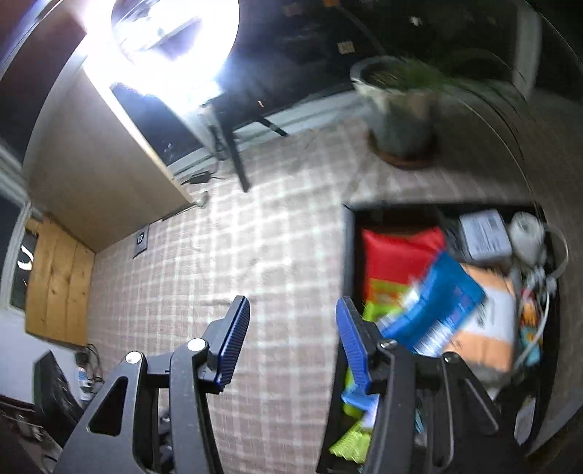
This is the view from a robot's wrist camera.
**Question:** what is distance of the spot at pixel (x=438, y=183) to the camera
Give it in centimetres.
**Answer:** I'd say 30 centimetres.

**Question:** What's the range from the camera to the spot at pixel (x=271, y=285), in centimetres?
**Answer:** Its depth is about 36 centimetres.

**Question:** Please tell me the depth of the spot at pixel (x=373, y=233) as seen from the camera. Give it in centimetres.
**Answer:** The spot at pixel (x=373, y=233) sits about 28 centimetres away.

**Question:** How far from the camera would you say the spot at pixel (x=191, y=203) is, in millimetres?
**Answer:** It's about 506 millimetres away.

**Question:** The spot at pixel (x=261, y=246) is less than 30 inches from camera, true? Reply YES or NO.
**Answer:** YES

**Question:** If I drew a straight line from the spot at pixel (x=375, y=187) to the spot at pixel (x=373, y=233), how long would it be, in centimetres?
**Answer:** About 10 centimetres apart.

